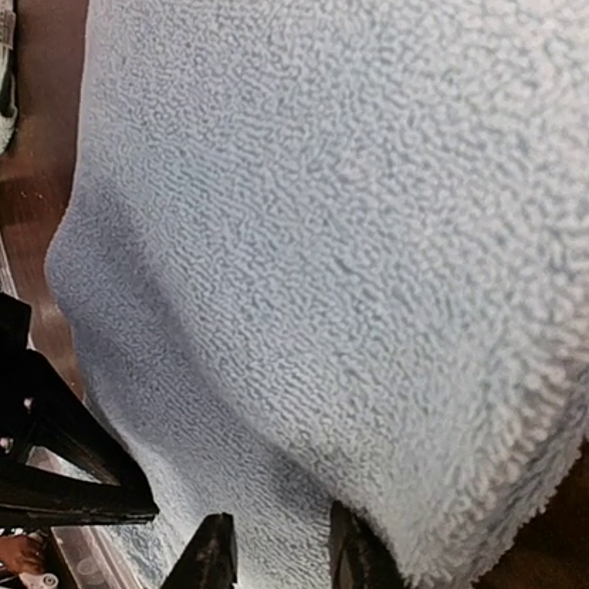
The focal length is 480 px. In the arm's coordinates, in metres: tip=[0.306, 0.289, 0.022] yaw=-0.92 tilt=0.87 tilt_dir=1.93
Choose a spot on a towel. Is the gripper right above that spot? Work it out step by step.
Towel: at (371, 249)
Spot straight below the gripper: (321, 515)
Gap right in the image ~ 0.012 m
Gap up in the image ~ 0.061 m
Image right, in the arm's axes = (cos(yaw), sin(yaw)) = (cos(-0.92), sin(-0.92)) = (0.606, -0.796)
Image up, in the arm's axes = (-sin(yaw), cos(yaw)) = (0.796, 0.606)
Move = gap right * image right + gap up * image up = 0.012 * (0.606, -0.796) + 0.061 * (0.796, 0.606) = (0.056, 0.027) m
Target = tip + move = (0.306, 0.289) + (0.056, 0.027) = (0.362, 0.316) m
Length of the move = sqrt(0.056**2 + 0.027**2) = 0.062 m
Lined up (within 0.02 m)? 0.062 >= 0.02, so no
